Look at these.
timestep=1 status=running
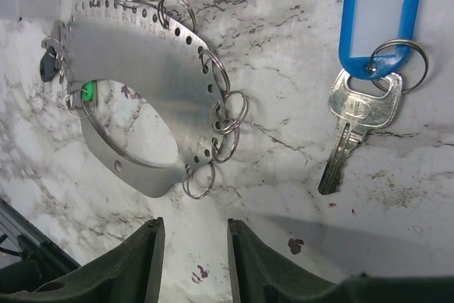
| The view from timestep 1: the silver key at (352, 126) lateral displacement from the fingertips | Right: 6.1 centimetres. |
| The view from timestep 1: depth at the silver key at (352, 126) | 11.5 centimetres. |
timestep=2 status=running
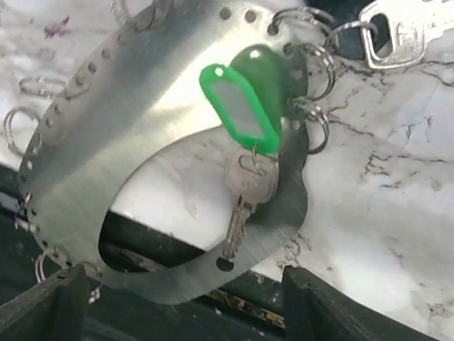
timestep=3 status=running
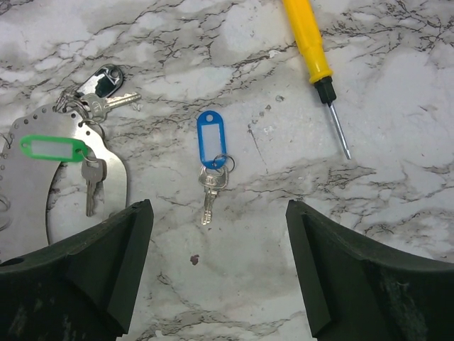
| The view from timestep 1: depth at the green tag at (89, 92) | 23.9 centimetres. |
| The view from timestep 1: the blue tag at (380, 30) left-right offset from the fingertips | Right: 6.3 centimetres. |
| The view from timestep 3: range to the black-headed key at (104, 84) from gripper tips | 16.3 centimetres. |
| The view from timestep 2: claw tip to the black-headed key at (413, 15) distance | 12.0 centimetres. |
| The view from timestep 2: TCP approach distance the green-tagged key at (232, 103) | 5.8 centimetres. |
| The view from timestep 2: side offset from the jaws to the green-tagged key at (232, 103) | Right: 1.8 centimetres. |
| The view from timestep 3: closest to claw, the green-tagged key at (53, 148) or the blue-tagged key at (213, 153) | The blue-tagged key. |
